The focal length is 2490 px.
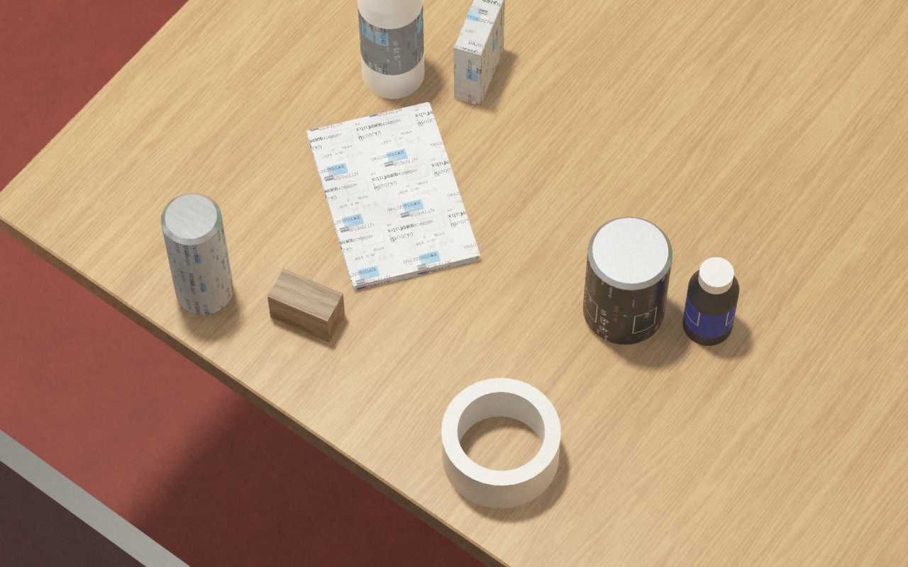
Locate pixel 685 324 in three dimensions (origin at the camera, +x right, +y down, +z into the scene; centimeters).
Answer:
(20.8, 3.7, 224.2)

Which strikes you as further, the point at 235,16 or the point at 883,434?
the point at 235,16

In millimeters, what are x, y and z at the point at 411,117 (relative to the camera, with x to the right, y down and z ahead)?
(-41, -157, 2356)

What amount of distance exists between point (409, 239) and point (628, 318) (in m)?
0.227

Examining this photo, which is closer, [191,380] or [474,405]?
[474,405]

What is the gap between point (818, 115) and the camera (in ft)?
7.765

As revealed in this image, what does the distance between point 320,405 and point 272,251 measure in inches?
6.52

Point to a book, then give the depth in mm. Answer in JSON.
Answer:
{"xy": [392, 196], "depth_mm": 2313}

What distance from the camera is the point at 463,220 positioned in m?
2.300

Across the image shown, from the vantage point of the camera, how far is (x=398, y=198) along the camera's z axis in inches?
91.03

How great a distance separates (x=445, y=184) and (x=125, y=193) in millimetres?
299

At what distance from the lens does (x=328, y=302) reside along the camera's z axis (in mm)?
2224

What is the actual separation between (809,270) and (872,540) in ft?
0.890

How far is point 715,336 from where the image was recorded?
2.230m

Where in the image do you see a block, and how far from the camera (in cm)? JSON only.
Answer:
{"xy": [306, 305], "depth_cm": 222.2}

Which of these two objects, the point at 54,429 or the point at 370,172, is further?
the point at 54,429

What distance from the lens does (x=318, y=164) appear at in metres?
2.331

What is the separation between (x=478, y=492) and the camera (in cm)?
214.9

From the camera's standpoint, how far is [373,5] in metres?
2.256
